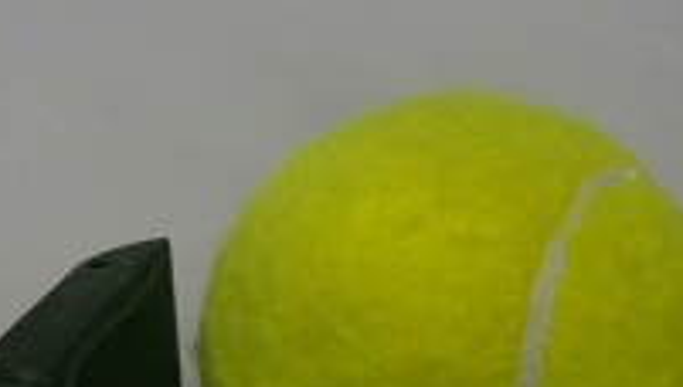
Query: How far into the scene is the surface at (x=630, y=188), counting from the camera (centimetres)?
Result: 6.8 centimetres
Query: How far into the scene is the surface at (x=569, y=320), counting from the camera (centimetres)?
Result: 5.9 centimetres
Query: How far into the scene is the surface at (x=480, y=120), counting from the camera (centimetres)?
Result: 7.1 centimetres
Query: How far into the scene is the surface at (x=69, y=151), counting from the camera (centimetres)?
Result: 15.7 centimetres
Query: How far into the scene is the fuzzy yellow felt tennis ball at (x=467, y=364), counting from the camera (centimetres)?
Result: 5.7 centimetres
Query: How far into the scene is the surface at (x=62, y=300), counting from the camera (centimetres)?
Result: 7.8 centimetres
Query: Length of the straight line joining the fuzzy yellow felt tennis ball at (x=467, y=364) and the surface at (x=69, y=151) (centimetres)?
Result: 12.2 centimetres
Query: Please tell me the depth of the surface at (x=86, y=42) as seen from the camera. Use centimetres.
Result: 17.2 centimetres
